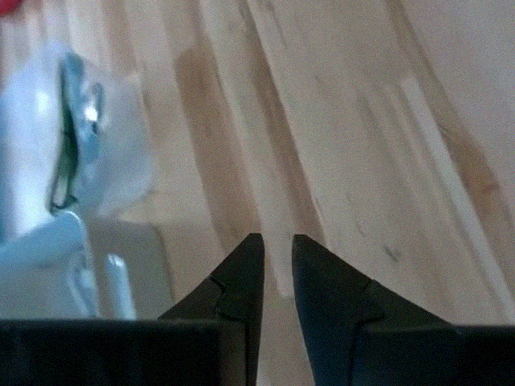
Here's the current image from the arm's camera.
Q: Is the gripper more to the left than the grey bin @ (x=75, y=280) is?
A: No
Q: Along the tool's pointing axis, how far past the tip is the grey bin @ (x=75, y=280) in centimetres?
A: 19.3 centimetres
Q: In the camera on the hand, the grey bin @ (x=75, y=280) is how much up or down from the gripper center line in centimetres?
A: 13.8 centimetres down
